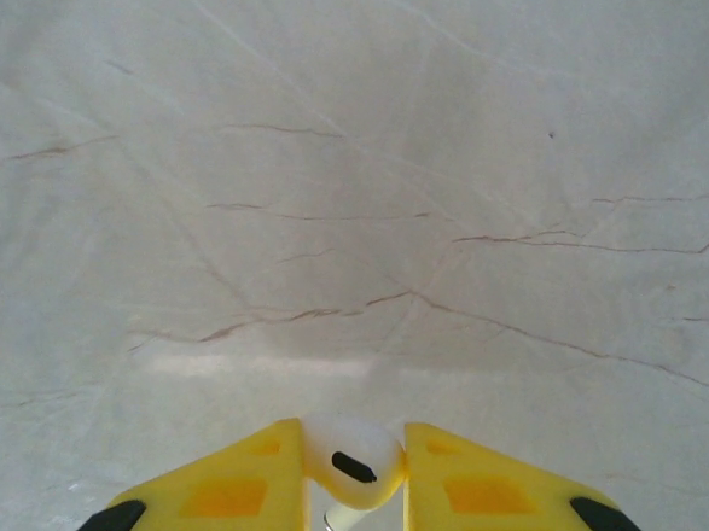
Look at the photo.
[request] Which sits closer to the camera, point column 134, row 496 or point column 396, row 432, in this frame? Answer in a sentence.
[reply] Point column 134, row 496 is closer to the camera.
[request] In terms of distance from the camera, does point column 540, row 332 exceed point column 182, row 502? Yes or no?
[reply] yes
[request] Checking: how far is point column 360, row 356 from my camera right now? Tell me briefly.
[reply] 11.2 centimeters or so.
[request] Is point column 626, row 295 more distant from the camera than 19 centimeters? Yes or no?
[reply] no
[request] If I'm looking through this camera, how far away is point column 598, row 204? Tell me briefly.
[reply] Estimated at 9.6 centimeters.
